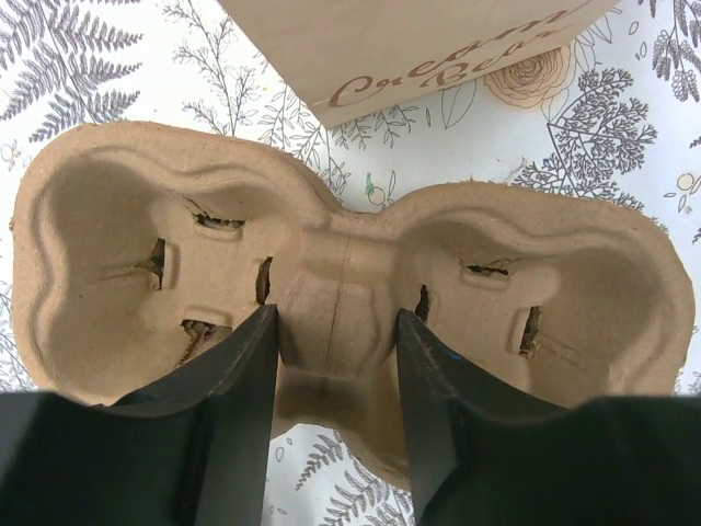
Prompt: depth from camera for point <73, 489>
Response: 4.0 cm

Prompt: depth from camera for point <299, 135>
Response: 20.1 cm

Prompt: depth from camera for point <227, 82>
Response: 19.9 cm

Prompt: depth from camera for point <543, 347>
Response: 16.7 cm

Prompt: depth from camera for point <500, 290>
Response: 16.5 cm

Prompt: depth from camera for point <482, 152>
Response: 19.6 cm

